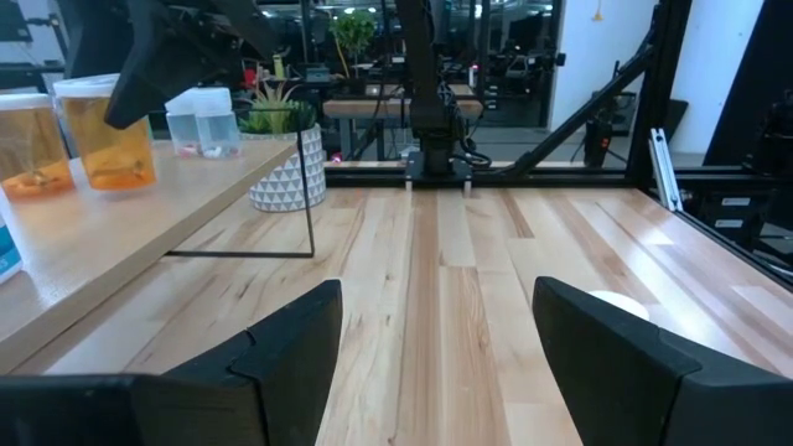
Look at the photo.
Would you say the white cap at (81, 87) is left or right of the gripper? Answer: Confirmed: left.
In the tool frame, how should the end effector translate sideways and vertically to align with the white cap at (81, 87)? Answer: To line the gripper up with the white cap at (81, 87) in its own frame, it should move 20.9 cm left and 5.3 cm up.
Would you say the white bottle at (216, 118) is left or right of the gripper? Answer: Confirmed: left.
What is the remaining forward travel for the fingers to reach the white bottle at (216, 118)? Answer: Close to 27.8 cm.
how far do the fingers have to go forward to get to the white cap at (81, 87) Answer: Around 16.5 cm forward.
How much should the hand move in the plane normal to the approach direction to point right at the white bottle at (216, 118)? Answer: The gripper should go 17.8 cm left and 2.5 cm up.
